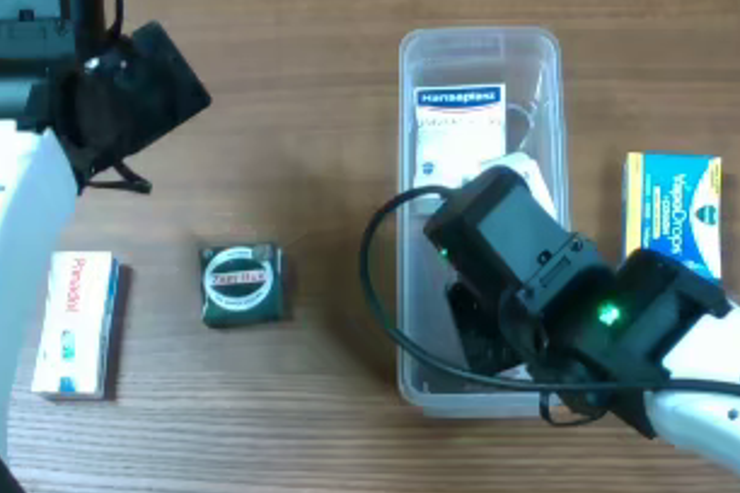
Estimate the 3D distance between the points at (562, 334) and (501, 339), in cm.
16.9
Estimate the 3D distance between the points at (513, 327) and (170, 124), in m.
0.275
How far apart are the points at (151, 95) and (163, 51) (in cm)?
4.1
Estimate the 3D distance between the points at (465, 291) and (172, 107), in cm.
23.3
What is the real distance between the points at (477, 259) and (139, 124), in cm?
28.2
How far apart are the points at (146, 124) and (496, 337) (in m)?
0.273
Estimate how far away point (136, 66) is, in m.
0.728
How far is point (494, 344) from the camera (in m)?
0.703
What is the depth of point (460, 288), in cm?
69.4
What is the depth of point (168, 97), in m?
0.734
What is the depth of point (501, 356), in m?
0.705
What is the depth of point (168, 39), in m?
0.754
